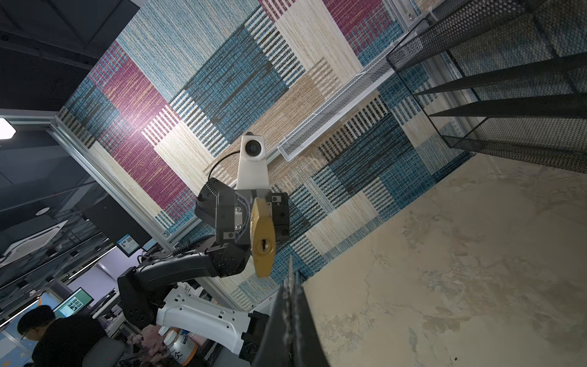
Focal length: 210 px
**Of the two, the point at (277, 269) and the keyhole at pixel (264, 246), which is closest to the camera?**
The closer one is the keyhole at pixel (264, 246).

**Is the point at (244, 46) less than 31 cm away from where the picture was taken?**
no

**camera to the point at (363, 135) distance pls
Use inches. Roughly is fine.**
27 in.

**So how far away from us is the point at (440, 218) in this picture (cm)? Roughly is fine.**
The camera is 53 cm from the point at (440, 218).

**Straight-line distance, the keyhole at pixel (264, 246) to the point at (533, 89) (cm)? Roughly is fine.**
62 cm or so.

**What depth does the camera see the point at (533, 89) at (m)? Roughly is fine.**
0.43 m, roughly.

